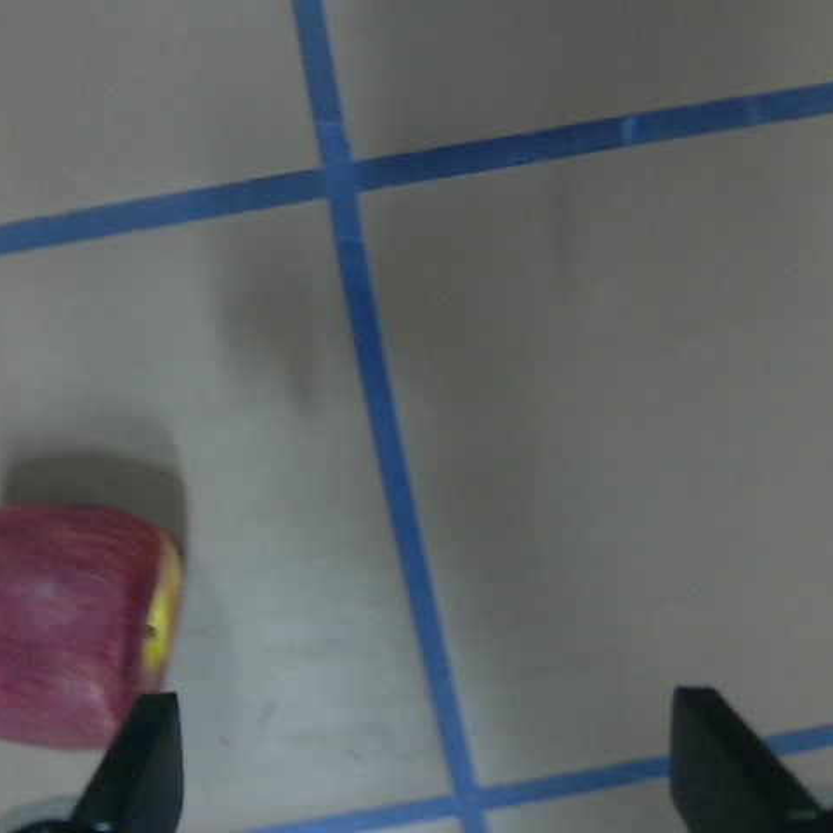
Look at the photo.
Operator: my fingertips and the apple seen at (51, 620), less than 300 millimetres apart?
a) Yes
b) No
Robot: a
